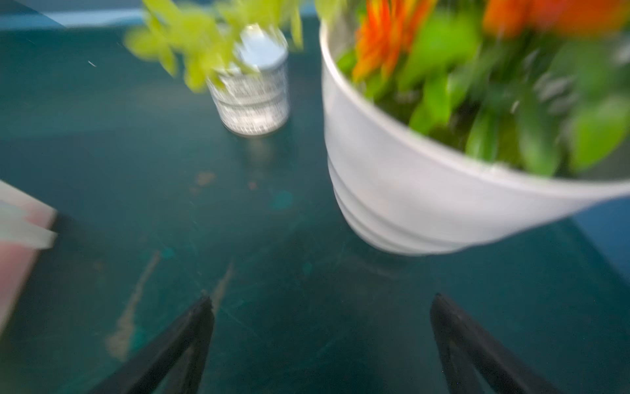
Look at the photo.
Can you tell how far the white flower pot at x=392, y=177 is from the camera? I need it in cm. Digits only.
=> 7.9
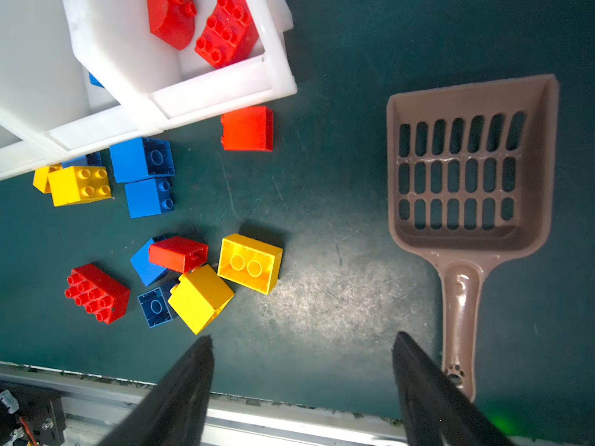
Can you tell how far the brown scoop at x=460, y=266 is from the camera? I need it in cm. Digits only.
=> 16.2
